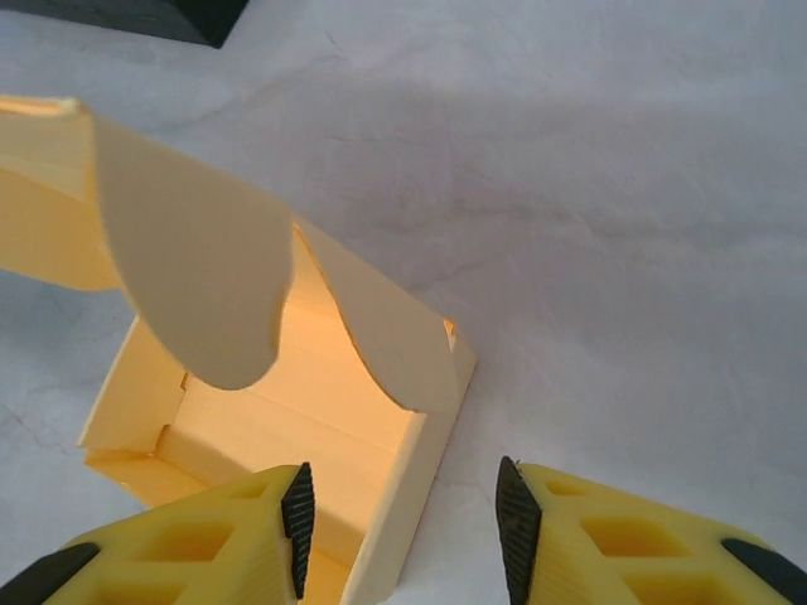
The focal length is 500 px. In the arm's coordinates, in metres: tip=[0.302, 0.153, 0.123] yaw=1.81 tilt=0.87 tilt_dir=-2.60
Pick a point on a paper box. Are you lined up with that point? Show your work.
Paper box: at (272, 352)
Where the gripper would land if it went straight down: (502, 489)
Gap right in the image ≈ -0.014 m
Gap up in the image ≈ 0.022 m
Image right, in the arm's axes = (cos(yaw), sin(yaw)) = (cos(1.81), sin(1.81)) = (-0.237, 0.972)
Image up, in the arm's axes = (-sin(yaw), cos(yaw)) = (-0.972, -0.237)
Move = gap right * image right + gap up * image up = -0.014 * (-0.237, 0.972) + 0.022 * (-0.972, -0.237) = (-0.018, -0.019) m
New position = tip + move = (0.302, 0.153) + (-0.018, -0.019) = (0.284, 0.134) m
Length of the move = sqrt((-0.018)^2 + (-0.019)^2) = 0.026 m
Lined up (within 0.02 m)? 0.026 >= 0.02, so no
